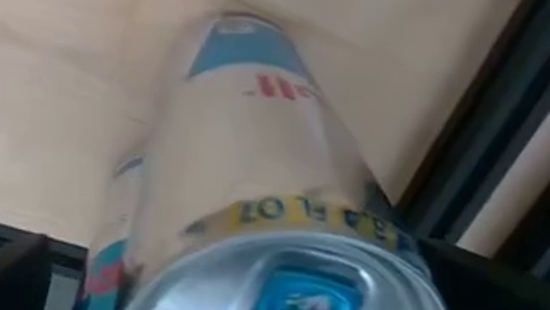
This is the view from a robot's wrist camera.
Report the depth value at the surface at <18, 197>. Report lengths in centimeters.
It's about 21.1 centimeters away.
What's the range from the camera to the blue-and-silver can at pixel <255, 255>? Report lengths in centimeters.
It's 7.5 centimeters away.
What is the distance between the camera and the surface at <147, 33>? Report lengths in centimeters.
The depth is 18.7 centimeters.
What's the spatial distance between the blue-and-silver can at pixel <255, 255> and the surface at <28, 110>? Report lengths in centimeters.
They're about 15.4 centimeters apart.
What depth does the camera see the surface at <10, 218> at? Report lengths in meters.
I'd estimate 0.215 meters.
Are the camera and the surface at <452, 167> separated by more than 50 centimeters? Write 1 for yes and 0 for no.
0
